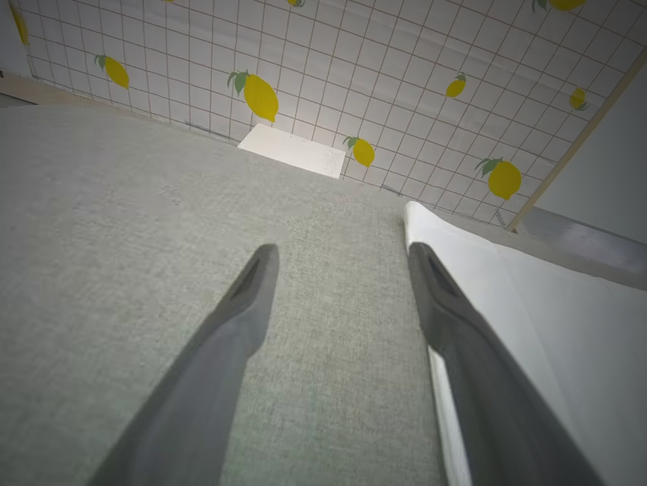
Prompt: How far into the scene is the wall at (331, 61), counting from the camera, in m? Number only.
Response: 0.628

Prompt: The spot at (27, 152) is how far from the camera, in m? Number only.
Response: 0.207

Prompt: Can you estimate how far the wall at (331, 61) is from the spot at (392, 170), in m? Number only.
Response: 0.269

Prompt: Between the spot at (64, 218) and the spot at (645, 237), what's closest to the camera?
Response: spot at (64, 218)

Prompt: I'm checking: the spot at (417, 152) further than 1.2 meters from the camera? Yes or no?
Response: no

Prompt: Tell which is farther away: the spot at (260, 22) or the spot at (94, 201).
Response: spot at (260, 22)

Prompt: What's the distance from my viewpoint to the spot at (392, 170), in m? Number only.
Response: 0.759

